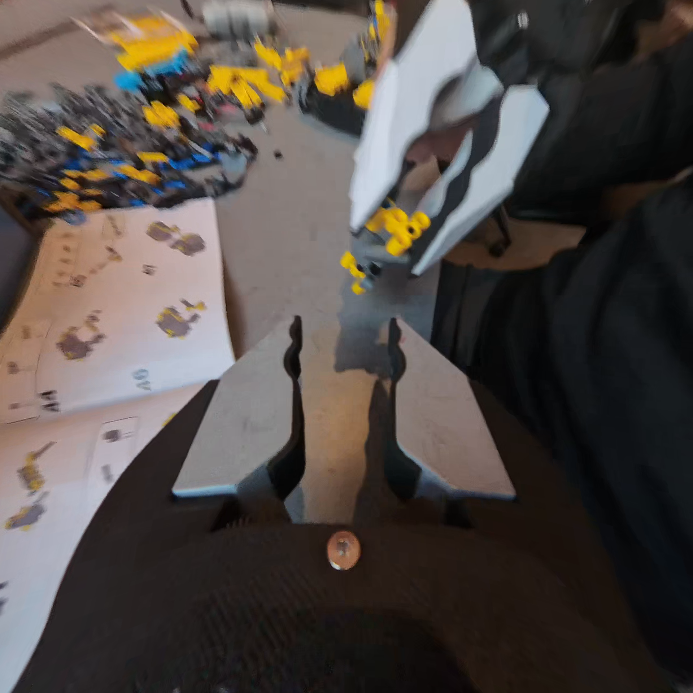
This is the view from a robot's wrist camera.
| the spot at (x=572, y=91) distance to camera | 138 millimeters. |
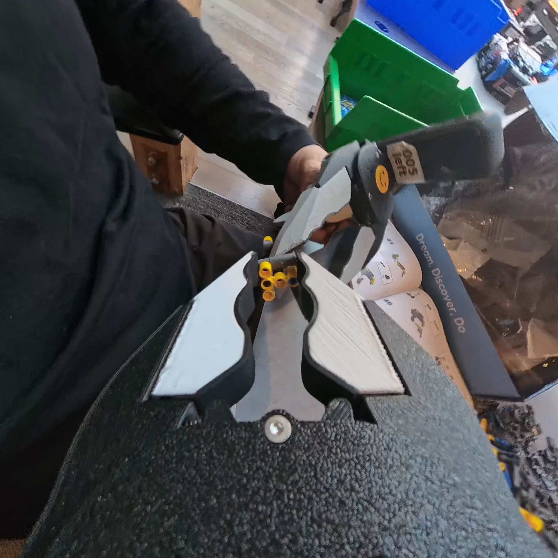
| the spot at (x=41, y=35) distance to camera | 128 millimeters. |
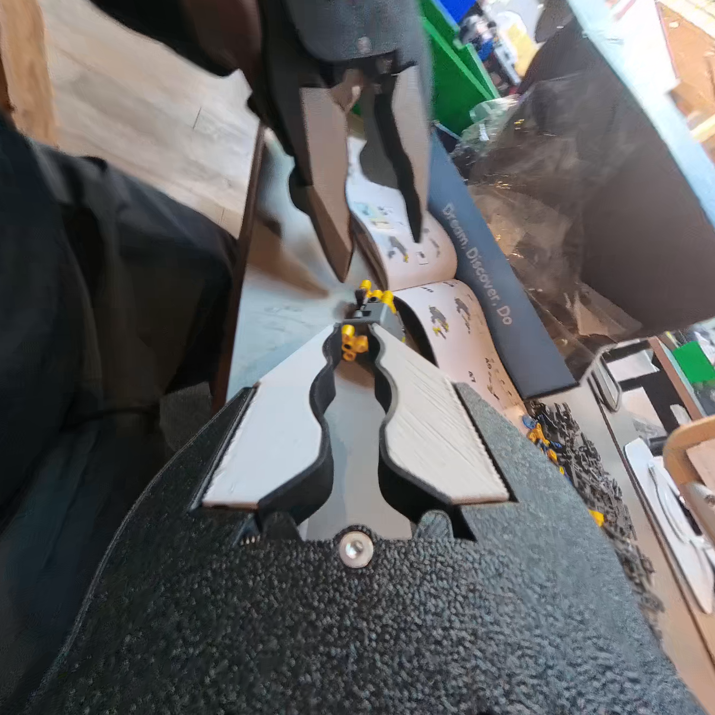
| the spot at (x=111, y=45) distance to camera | 1062 millimeters. |
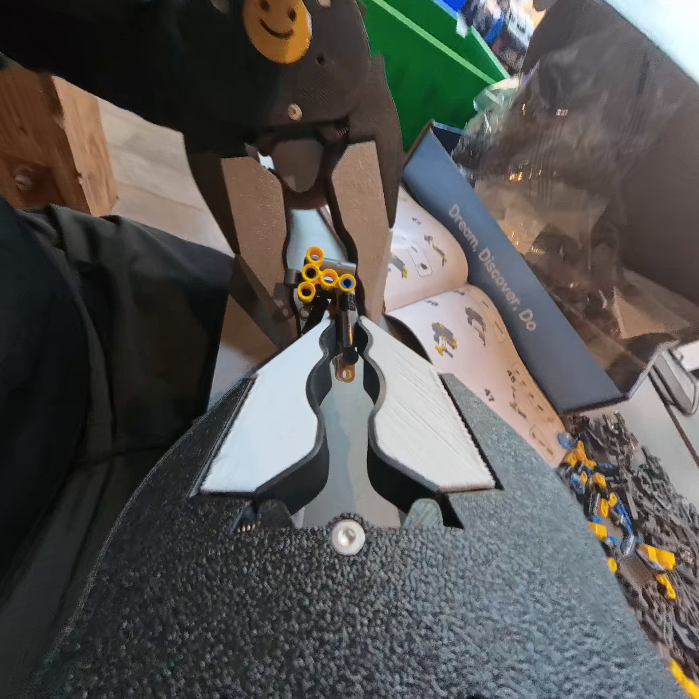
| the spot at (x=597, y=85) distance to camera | 246 millimeters. |
